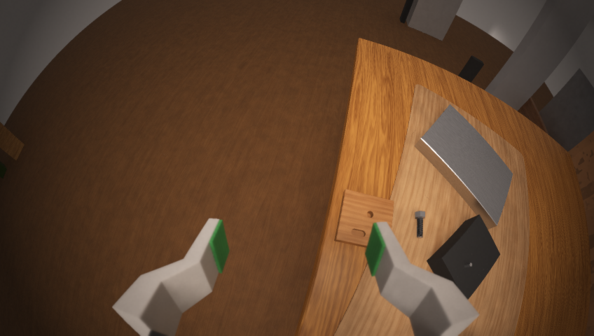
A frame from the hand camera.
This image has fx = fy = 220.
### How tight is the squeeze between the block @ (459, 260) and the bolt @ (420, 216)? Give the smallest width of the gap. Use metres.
0.027

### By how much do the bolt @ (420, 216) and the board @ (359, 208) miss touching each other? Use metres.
0.031

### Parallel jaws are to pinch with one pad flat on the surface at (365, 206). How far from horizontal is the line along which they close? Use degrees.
90

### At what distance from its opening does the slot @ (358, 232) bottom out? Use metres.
0.004

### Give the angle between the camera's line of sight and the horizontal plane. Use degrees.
63

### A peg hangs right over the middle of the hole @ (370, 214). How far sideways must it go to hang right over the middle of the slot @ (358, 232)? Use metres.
0.025

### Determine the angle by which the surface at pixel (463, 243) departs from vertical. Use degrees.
90

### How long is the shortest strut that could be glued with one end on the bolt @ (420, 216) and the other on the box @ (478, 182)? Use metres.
0.074

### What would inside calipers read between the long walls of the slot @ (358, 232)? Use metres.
0.007

